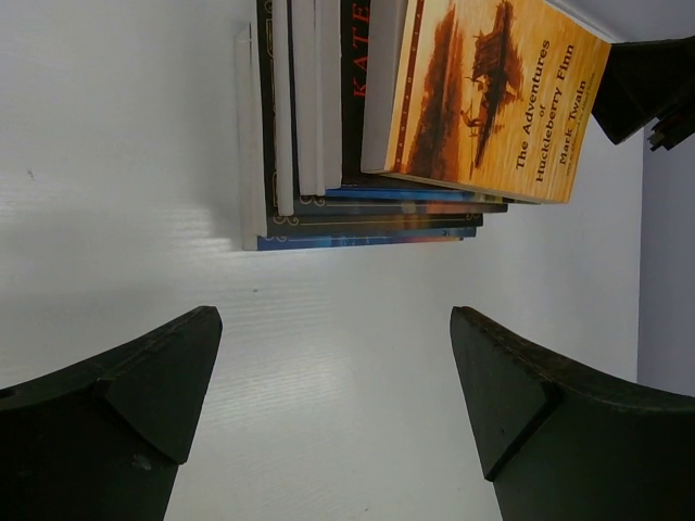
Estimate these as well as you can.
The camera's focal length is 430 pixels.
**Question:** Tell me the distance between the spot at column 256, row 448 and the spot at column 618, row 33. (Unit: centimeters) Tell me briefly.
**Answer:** Estimated: 73.6 cm.

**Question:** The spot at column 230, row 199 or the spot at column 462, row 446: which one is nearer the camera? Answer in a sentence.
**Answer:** The nearer one is the spot at column 230, row 199.

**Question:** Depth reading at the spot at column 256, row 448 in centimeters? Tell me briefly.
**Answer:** Around 31.0 cm.

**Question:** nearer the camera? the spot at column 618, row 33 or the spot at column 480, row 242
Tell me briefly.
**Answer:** The spot at column 480, row 242, it seems.

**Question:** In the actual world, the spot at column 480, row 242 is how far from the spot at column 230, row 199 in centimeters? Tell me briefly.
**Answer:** Straight line: 27.4 cm.

